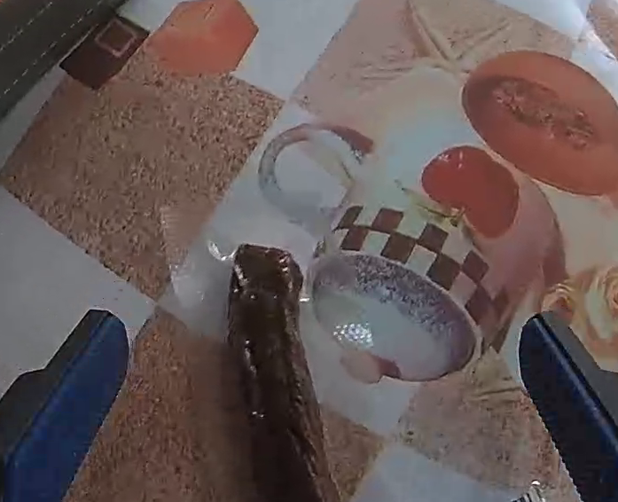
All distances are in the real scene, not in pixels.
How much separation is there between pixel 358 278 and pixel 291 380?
0.103ft

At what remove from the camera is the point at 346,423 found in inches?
4.95

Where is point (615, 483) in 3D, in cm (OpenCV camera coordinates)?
(4.5, 3.7, 6.9)

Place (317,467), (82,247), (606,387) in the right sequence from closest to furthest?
1. (606,387)
2. (317,467)
3. (82,247)

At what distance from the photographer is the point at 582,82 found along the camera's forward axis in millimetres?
141

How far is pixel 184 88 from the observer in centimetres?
14.6

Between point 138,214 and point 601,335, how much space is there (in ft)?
0.41

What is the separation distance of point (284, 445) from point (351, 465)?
0.02 meters

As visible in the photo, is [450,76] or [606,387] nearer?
[606,387]

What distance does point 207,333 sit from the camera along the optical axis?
0.13 m

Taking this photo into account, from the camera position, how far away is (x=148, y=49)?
0.15 m

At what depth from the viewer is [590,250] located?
0.13m

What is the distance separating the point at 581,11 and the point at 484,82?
47 millimetres

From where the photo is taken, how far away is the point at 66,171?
0.14 meters

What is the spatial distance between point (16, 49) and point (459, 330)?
14.0 centimetres

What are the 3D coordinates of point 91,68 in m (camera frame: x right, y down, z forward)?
(-0.066, -0.053, 0.149)

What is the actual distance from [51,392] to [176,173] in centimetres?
7.3

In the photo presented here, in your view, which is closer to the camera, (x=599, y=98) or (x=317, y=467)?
(x=317, y=467)

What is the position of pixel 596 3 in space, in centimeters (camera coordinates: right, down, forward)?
(9.4, -7.7, 14.6)

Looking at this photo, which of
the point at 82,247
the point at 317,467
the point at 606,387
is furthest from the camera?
the point at 82,247

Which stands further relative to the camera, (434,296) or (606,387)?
(434,296)

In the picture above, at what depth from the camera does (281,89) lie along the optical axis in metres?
0.14

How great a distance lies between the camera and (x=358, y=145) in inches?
5.51
